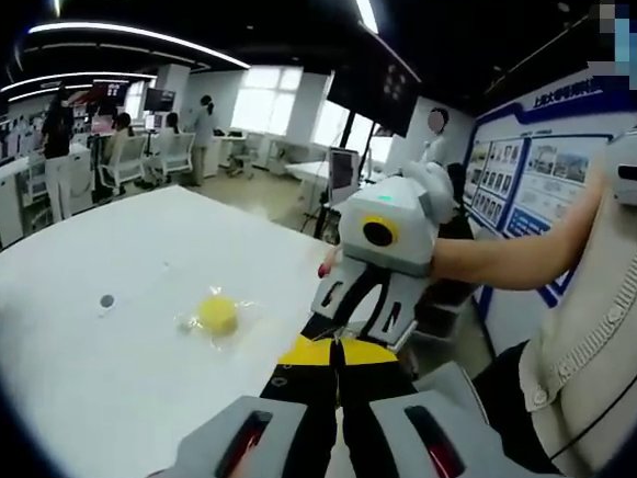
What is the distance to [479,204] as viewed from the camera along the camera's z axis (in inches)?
102.52

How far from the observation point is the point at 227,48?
3.356 m

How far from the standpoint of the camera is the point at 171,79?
4161mm

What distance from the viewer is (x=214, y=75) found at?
15.355 ft

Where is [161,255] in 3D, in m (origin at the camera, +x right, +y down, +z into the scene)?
(-0.457, 0.053, 0.563)

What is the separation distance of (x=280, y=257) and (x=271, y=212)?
8.200 feet

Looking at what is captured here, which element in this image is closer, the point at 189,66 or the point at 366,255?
the point at 366,255

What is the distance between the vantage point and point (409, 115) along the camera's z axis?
1011 mm

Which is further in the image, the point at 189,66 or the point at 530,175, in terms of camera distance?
the point at 189,66

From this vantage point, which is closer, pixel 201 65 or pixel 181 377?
pixel 181 377

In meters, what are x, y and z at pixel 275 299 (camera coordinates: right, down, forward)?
(-0.106, 0.149, 0.551)

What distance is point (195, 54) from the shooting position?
11.891 feet

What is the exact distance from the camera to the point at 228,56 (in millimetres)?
3557

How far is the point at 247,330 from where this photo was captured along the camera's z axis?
0.441 metres

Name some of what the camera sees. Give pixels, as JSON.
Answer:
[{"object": "white table", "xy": [112, 385]}]

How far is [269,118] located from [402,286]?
5.612 meters

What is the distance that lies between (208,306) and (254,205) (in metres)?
2.960

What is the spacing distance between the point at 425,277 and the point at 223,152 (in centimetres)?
490.9
